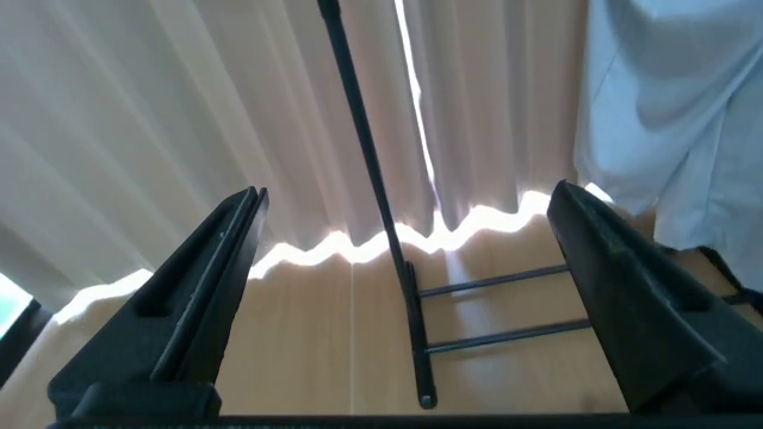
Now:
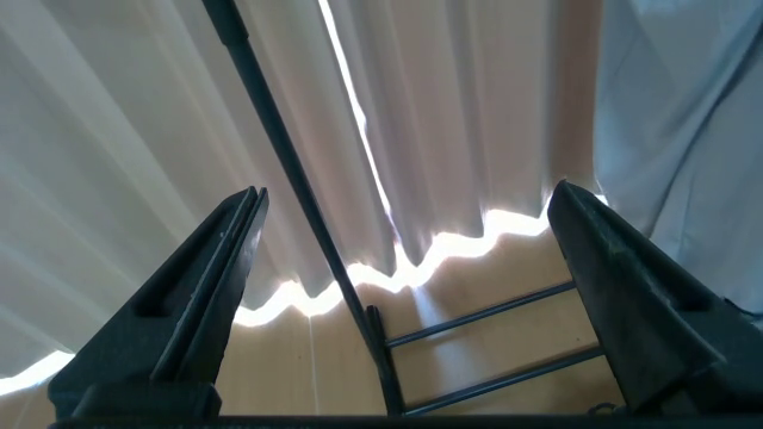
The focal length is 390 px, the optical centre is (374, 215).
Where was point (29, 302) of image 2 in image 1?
[132, 221]
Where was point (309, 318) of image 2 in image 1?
[351, 265]
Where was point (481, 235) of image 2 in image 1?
[515, 212]
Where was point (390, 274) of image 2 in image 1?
[427, 236]
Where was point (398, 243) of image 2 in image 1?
[438, 210]
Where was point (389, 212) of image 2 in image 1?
[433, 182]
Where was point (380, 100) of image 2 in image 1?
[436, 77]
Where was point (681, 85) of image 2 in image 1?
[699, 78]
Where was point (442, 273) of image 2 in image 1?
[475, 241]
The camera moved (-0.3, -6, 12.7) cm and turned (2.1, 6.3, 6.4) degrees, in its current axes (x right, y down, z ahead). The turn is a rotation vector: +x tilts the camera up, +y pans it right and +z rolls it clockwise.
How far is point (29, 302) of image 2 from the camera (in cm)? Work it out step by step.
Same point in image 1: (132, 221)
Lens distortion: small
With the camera's turn undone = (132, 221) rotated by (-2.1, -6.3, -6.4) degrees = (71, 268)
Shift in x = 71 − 29 = 42 px
Pixels from centre = 71 − 374 = -303 px
Depth = (focal length × move right − pixels from centre × move ahead) / shift = (390 × (-0.3) − (-303) × 12.7) / 42 = (-117 − (-3848.1)) / 42 = 3731.1 / 42 = 88.8 cm
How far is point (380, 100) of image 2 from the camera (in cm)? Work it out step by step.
Same point in image 1: (436, 77)
Lens distortion: small
With the camera's turn undone = (436, 77) rotated by (-2.1, -6.3, -6.4) degrees = (378, 91)
Shift in y = 91 − 100 = -9 px, too small to triangulate
Estimated depth ≈ 74.4 cm
